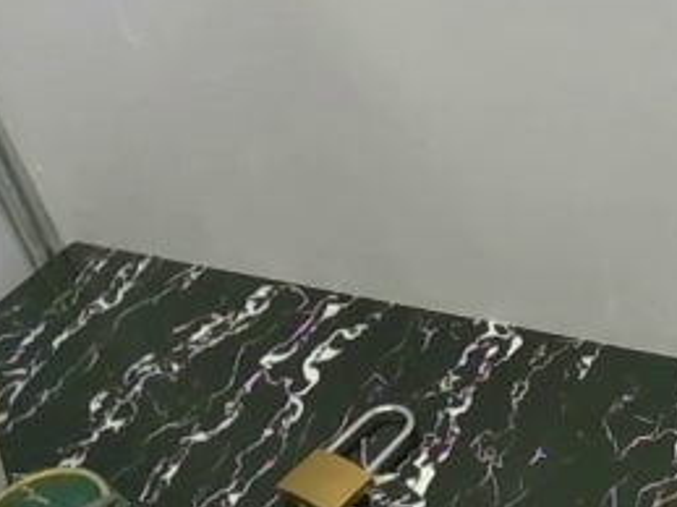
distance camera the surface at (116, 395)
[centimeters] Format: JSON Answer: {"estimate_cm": 88.3}
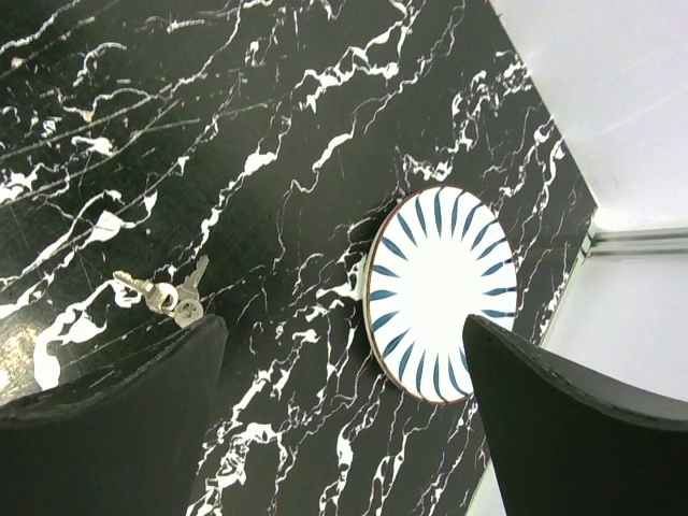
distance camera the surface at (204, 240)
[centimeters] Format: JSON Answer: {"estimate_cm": 28.4}
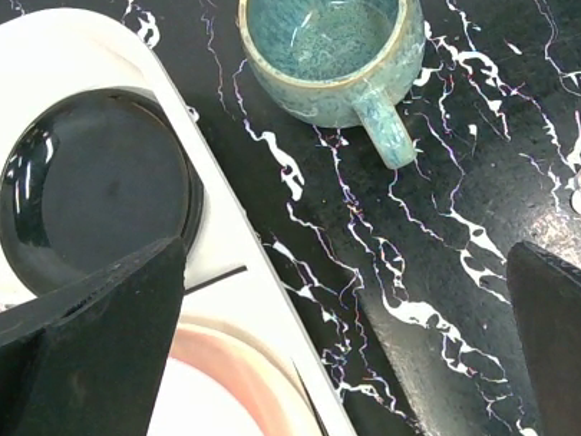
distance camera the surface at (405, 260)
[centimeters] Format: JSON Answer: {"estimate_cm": 35.2}
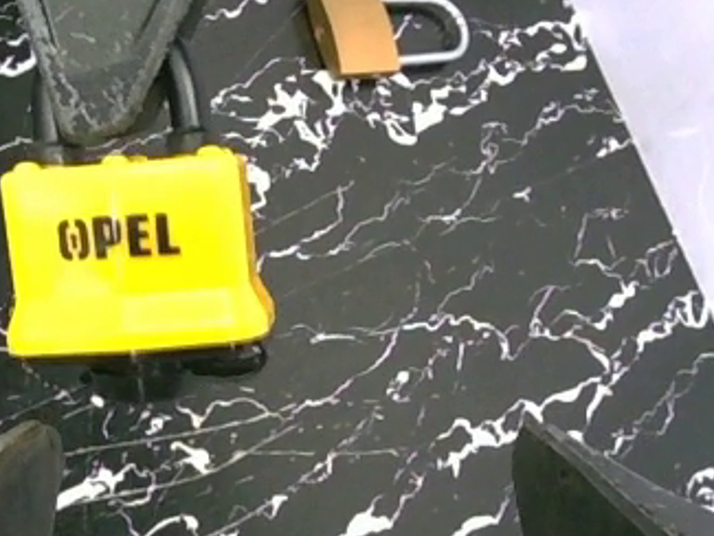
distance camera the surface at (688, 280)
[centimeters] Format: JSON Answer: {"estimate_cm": 64.8}
